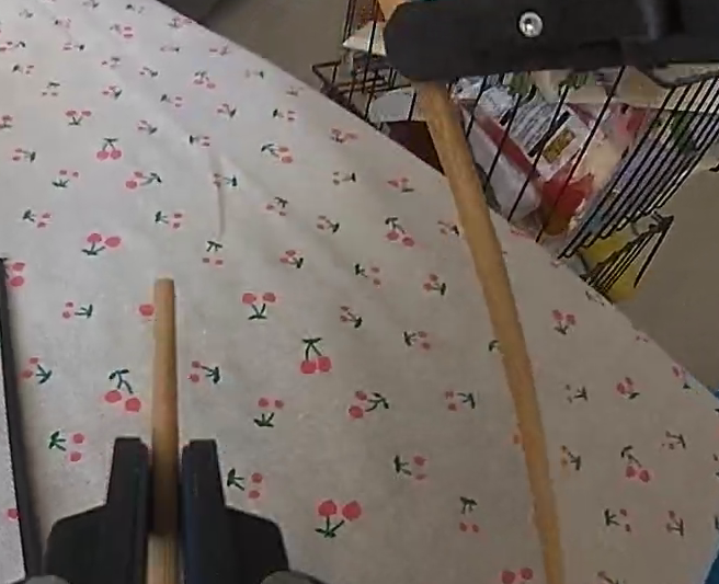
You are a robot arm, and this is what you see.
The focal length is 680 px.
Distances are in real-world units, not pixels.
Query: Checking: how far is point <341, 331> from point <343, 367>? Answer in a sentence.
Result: The Euclidean distance from point <341, 331> to point <343, 367> measures 2 cm.
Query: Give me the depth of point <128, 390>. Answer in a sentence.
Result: Along the camera's viewing axis, point <128, 390> is 23 cm out.
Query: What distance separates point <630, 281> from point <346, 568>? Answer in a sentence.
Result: distance from point <630, 281> to point <346, 568> is roughly 58 cm
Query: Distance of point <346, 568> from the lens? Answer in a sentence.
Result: The z-distance from the camera to point <346, 568> is 21 cm.
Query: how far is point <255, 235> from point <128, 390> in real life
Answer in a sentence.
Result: Measured point to point, point <128, 390> and point <255, 235> are 10 cm apart.
